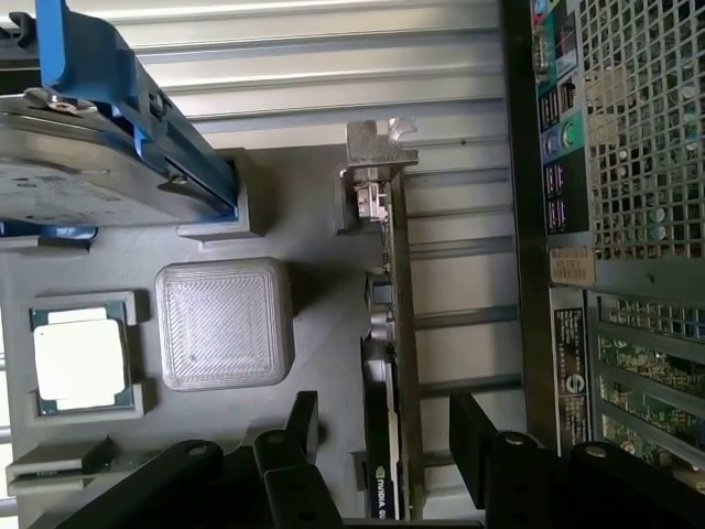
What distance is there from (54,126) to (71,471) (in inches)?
7.31

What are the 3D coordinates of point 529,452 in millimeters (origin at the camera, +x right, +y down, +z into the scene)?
(40, 42, 98)

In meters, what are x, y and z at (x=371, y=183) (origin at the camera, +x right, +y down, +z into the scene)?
(0.007, -0.031, 0.156)

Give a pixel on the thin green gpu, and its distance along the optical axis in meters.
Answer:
(394, 331), 0.159 meters

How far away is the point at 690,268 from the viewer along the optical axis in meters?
0.137

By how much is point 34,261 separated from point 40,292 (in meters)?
0.017

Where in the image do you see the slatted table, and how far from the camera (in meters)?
(331,45), 0.241 meters

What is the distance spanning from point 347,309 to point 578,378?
0.129 m

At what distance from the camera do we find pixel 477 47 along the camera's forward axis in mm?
244

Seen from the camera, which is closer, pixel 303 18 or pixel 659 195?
pixel 659 195

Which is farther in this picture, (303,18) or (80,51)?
(303,18)

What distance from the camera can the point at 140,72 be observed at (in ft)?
0.299

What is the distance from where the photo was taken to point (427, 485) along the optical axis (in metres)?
0.246

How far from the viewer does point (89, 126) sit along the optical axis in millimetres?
93

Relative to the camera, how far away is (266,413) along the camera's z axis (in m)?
0.231

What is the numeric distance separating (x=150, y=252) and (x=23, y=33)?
6.24 inches

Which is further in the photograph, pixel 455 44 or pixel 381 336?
pixel 455 44

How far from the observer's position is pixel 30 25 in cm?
8.2

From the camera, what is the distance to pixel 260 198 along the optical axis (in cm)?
22.8
